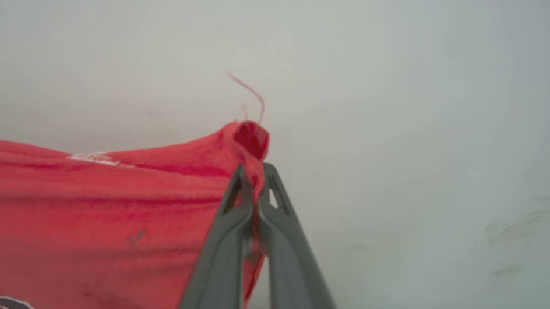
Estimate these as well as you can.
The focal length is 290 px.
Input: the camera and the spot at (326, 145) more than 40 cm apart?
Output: No
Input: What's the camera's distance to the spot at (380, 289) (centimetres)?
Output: Roughly 46.9 cm
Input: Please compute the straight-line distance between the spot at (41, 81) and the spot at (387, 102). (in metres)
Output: Roughly 0.374 m
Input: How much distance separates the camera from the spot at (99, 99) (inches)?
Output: Roughly 11.7 in
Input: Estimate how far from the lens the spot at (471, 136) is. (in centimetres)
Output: Roughly 31.8 cm
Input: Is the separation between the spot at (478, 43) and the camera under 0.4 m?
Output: Yes
